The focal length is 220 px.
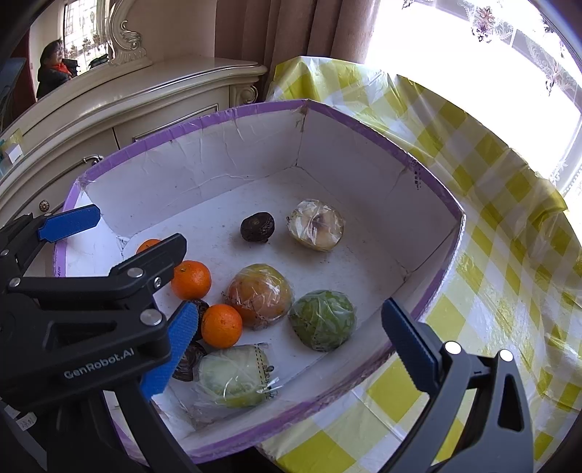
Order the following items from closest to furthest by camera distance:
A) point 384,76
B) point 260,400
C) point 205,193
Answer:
point 260,400, point 205,193, point 384,76

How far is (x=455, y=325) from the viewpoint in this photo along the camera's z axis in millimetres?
219

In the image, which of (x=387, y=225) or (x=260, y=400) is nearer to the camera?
(x=260, y=400)

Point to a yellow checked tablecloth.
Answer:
(501, 277)

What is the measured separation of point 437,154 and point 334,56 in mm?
306

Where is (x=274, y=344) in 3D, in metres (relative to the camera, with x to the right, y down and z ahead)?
(-0.015, 0.099, 0.197)

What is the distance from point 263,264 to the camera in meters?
0.22

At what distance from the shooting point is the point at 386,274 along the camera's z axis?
252mm

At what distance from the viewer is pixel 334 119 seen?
9.91 inches

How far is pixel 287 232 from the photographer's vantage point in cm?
27.3

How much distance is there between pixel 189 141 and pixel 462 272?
1.365 feet

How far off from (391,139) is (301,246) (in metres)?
0.26

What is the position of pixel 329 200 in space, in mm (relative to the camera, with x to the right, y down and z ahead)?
(55, -56, 312)

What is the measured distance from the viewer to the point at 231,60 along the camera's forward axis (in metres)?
0.43

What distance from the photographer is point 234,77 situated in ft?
1.32

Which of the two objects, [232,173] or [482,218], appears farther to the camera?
[482,218]

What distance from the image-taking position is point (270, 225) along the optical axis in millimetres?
246

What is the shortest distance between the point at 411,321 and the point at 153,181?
0.883 ft
